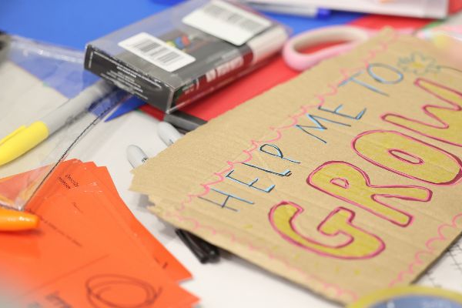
I need the actual distance from the black felt tip pen located at x=186, y=236 to point x=229, y=253, not the on-screen one. Give it in centimeters. Answer in JSON.
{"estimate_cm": 3.8}
Judging from the image, how far is the white pen located at x=45, y=125 from the blue pen located at x=125, y=108 in centimeters? Answer in JSON.
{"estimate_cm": 9.0}
Give the 3D distance separating the pink handled scissors located at x=319, y=39 and point x=292, y=0. Give it in centimeters. Answer in JSON.
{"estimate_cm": 7.7}
Of the black felt tip pen located at x=186, y=236 and the blue pen located at x=125, y=108, is the latter farther from the camera? Answer in JSON.
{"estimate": true}
the pink handled scissors located at x=319, y=39 or the white pen located at x=45, y=125 nearer to camera
Answer in JSON.
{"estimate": "white pen"}
Looking at this photo, what's the depth of point x=447, y=256 in centimeters? Answer in JSON.
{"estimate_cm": 85.3}
Work out which of point x=292, y=0 and point x=324, y=165 is closer to the camera. Answer in JSON.
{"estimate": "point x=324, y=165"}
Tell me the distance between the camera and point x=229, y=253. Give it in centimeters. Answer in JSON.
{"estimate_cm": 85.7}
